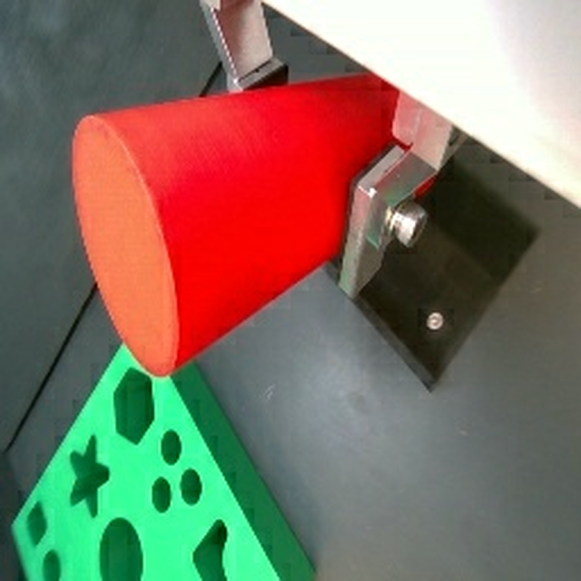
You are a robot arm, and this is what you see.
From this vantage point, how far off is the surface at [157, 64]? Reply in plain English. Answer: The depth is 0.374 m.
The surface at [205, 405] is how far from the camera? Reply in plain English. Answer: The surface at [205, 405] sits about 0.331 m away.
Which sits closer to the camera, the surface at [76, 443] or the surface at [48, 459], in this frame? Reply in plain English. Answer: The surface at [76, 443].
